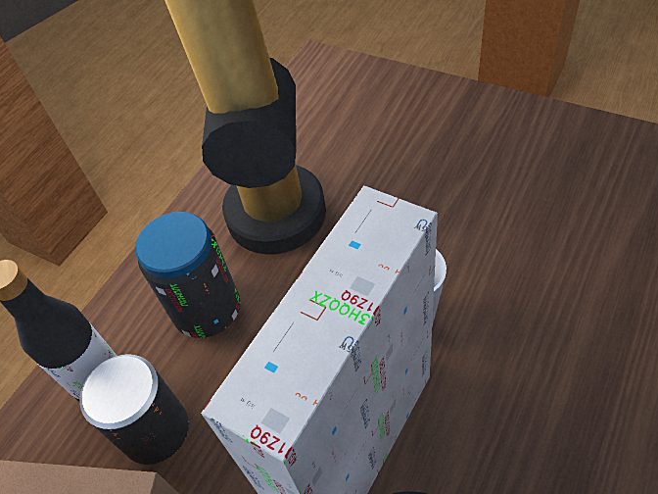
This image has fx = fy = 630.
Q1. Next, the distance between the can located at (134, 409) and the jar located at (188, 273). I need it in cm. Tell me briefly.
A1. roughly 14.1 cm

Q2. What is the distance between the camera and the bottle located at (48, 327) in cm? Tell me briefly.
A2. About 56.7 cm from the camera.

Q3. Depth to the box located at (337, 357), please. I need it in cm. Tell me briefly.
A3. Around 39.3 cm.

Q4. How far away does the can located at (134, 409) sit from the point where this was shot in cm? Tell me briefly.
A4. 57.1 cm.

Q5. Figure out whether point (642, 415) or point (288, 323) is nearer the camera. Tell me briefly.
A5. Point (288, 323) is in front.

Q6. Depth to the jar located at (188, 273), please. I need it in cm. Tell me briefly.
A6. The camera is 63.7 cm from the jar located at (188, 273).

